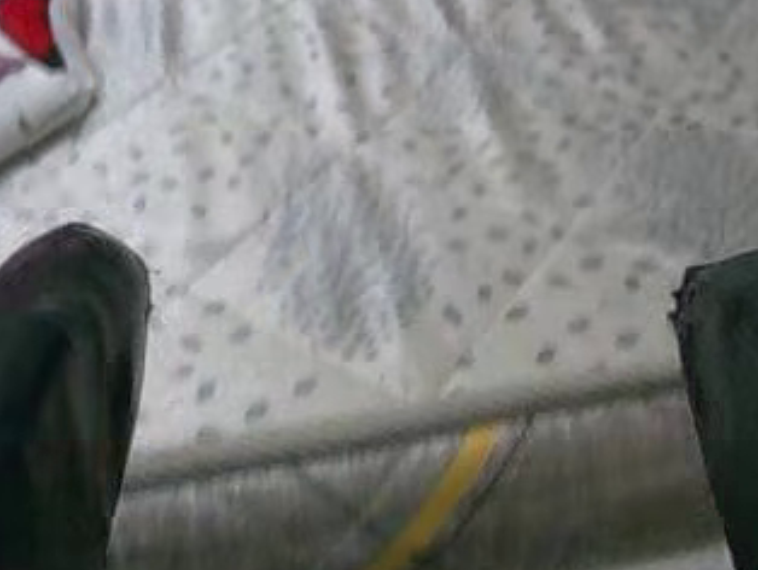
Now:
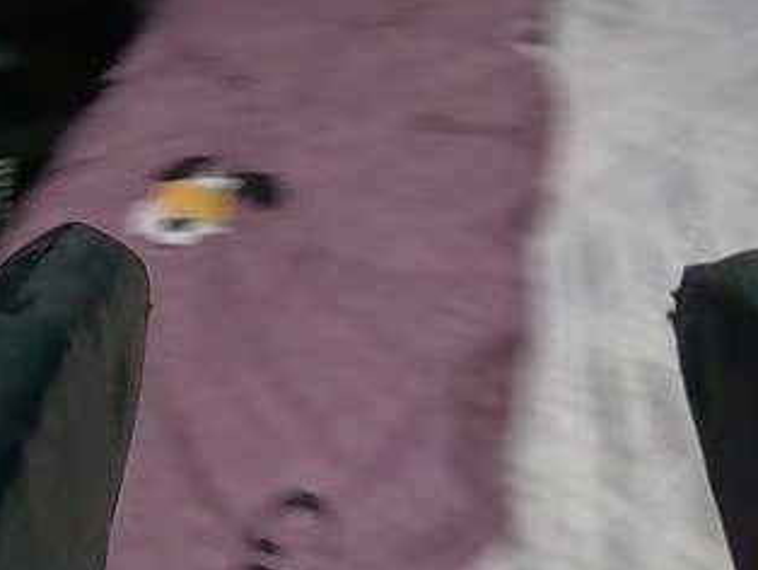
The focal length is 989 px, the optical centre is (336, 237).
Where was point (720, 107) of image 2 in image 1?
out of view
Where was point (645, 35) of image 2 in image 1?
out of view
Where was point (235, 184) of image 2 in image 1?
out of view
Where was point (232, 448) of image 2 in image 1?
out of view
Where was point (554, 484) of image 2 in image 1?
out of view
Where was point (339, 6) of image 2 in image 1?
out of view
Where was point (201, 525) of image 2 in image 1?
out of view
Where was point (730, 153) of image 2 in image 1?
out of view
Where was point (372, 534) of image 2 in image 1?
out of view
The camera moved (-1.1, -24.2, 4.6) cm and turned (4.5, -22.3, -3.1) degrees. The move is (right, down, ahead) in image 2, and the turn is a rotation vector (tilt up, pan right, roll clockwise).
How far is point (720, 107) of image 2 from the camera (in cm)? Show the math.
In image 1: out of view, so can't triangulate
Depth ~ 77.2 cm
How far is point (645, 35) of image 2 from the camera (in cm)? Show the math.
In image 1: out of view, so can't triangulate
Depth ~ 89.3 cm
